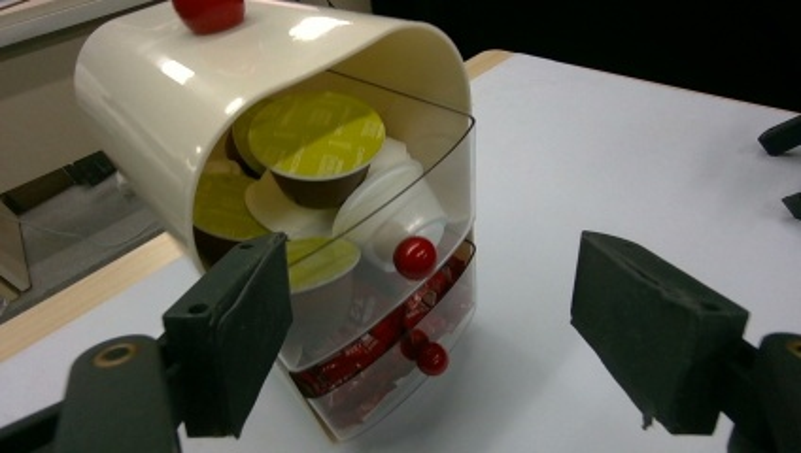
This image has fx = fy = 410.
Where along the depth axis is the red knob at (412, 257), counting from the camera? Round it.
15 centimetres
